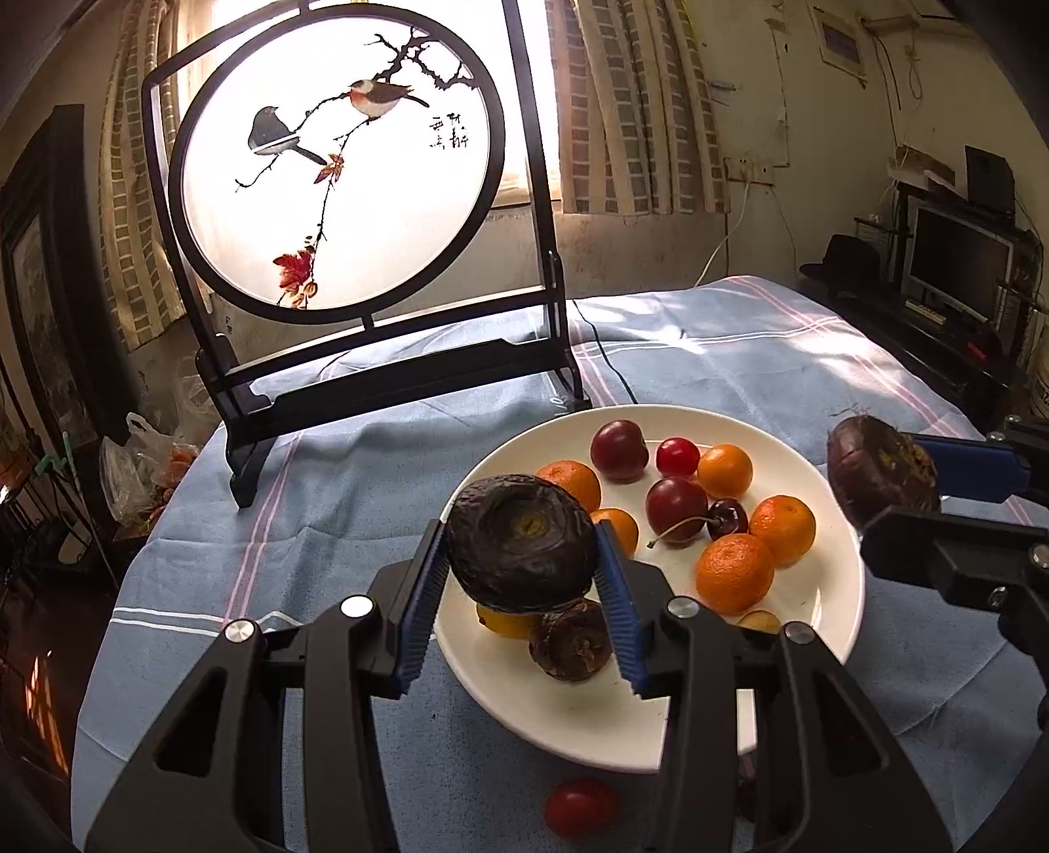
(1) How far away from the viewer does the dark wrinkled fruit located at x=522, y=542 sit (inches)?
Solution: 4.2 in.
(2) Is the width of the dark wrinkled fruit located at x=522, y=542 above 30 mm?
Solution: yes
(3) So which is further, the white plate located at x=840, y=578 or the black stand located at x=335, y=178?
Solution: The black stand is farther.
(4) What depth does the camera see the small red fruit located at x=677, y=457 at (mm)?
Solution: I'd say 261 mm.
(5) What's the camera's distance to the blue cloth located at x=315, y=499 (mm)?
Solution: Roughly 301 mm.
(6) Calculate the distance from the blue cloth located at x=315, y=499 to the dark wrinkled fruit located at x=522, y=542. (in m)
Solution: approx 0.259 m
